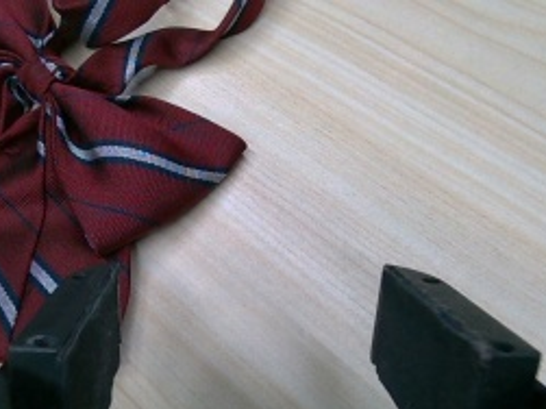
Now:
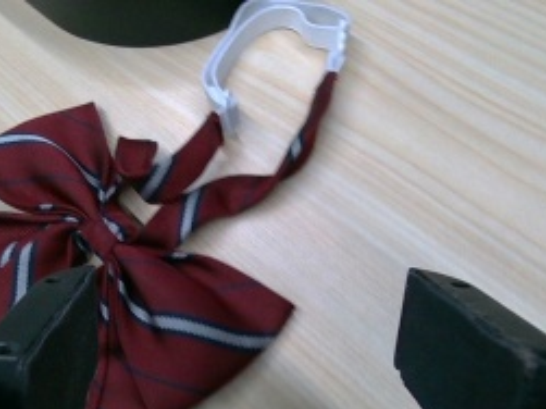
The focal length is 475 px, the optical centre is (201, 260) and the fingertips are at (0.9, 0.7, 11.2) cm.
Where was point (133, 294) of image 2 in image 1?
[72, 132]
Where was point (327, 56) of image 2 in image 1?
out of view
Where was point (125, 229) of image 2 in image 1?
[63, 69]
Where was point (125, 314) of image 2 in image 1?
[63, 149]
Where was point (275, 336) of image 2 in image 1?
[226, 173]
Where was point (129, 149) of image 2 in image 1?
out of view
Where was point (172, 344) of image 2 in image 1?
[116, 172]
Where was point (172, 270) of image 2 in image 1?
[116, 108]
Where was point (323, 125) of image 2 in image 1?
out of view
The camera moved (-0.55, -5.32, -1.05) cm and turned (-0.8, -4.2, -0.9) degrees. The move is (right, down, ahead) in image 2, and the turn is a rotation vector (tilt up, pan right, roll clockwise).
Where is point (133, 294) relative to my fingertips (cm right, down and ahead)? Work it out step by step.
In image 1: (72, 132)
Lens distortion: small
With the camera's turn undone = (72, 132) rotated by (0.8, 4.2, 0.9) degrees = (110, 125)
Disparity in y = 125 - 294 = -169 px
Pixels from centre = 125 - 260 = -135 px
Depth = (focal length * move down - pixels from centre * move ahead) / disparity = (475 * (-5.32) - (-135) * (-1.05)) / (-169) = (-2527 - 141.75) / (-169) = -2668.75 / (-169) = 15.8 cm
Right of the camera = (x - centre x) * depth / focal length = (133 - 201) * 15.8 / 475 = -2.3 cm
Down from the camera = (y - centre y) * depth / focal length = (294 - 260) * 15.8 / 475 = 1.1 cm
Offset = (right, down, depth) - fingertips = (-2.3, 1.1, 15.8) - (0.9, 0.7, 11.2) = (-3.2, 0.4, 4.6) cm
Would the fingertips close on that exact spot? no
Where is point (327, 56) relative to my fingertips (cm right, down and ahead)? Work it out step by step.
In image 1: out of view, so can't triangulate
Depth by eye ≈ 19.5 cm
Right of the camera = (x - centre x) * depth / focal length = (327 - 201) * 19.5 / 475 = 5.2 cm
Down from the camera = (y - centre y) * depth / focal length = (56 - 260) * 19.5 / 475 = -8.4 cm
Offset = (right, down, depth) - fingertips = (5.2, -8.4, 19.5) - (0.9, 0.7, 11.2) = (4.3, -9.1, 8.3) cm
Would the fingertips close on that exact spot? no
